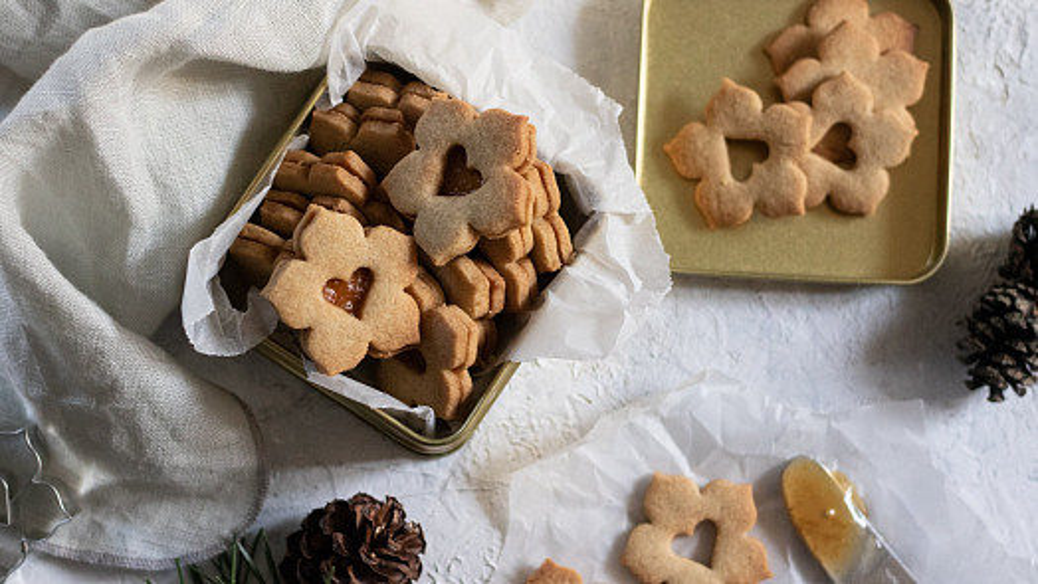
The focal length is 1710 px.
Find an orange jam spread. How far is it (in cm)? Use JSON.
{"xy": [823, 511], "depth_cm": 71.0}
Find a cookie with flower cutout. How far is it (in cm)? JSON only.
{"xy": [347, 290], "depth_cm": 63.7}
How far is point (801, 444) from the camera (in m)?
0.724
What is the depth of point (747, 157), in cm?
72.9
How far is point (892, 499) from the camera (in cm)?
72.1
